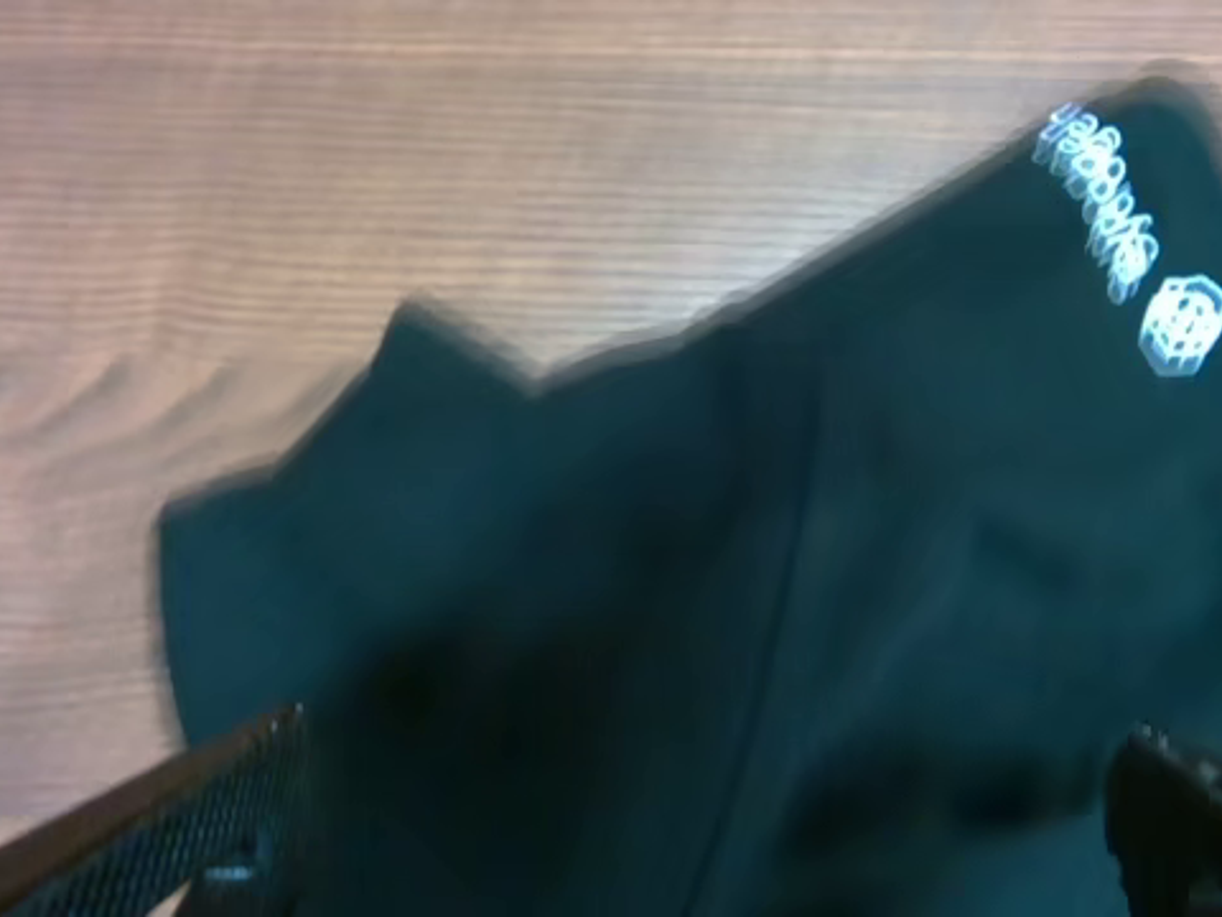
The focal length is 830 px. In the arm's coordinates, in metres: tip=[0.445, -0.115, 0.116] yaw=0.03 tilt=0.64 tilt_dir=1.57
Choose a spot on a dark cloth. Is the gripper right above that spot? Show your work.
Dark cloth: pixel (729, 612)
Going straight down, the gripper lands at: (708, 676)
Gap right in the image ≈ 0.005 m
Gap up in the image ≈ 0.016 m
Image right, in the arm's axes = (cos(yaw), sin(yaw)) = (cos(0.03), sin(0.03)) = (1.000, 0.030)
Image up, in the arm's axes = (-sin(yaw), cos(yaw)) = (-0.030, 1.000)
Move = gap right * image right + gap up * image up = 0.005 * (1.000, 0.030) + 0.016 * (-0.030, 1.000) = (0.005, 0.016) m
New position = tip + move = (0.445, -0.115) + (0.005, 0.016) = (0.450, -0.099) m
Length of the move = sqrt(0.005^2 + 0.016^2) = 0.017 m
Lined up (within 0.02 m)? 0.017 < 0.02, so yes
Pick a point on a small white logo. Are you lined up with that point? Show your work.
Small white logo: pixel (1187, 314)
Going straight down, the gripper lands at: (708, 676)
Gap right in the image ≈ 0.125 m
Gap up in the image ≈ 0.094 m
Image right, in the arm's axes = (cos(yaw), sin(yaw)) = (cos(0.03), sin(0.03)) = (1.000, 0.030)
Image up, in the arm's axes = (-sin(yaw), cos(yaw)) = (-0.030, 1.000)
Move = gap right * image right + gap up * image up = 0.125 * (1.000, 0.030) + 0.094 * (-0.030, 1.000) = (0.122, 0.098) m
New position = tip + move = (0.445, -0.115) + (0.122, 0.098) = (0.567, -0.017) m
Length of the move = sqrt(0.122^2 + 0.098^2) = 0.156 m
Lined up (within 0.02 m)? 0.156 >= 0.02, so no
